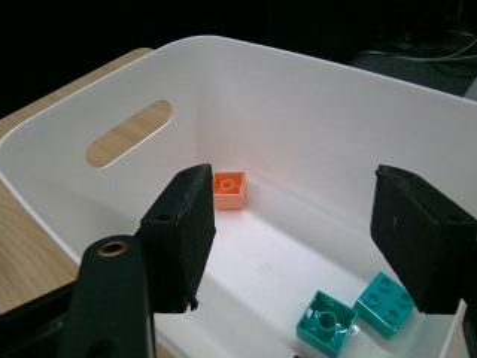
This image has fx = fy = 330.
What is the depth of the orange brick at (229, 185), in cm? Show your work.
Actual size: about 3.7 cm
Edges: (229, 172), (229, 209)
Size in the image = 209 - 172 = 37 px
Distance = focal length * actual size / size in the image = 330 * 3.7 / 37 = 33.0 cm
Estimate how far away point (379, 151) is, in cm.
22.9
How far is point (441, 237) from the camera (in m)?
0.072
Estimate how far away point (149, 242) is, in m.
0.072
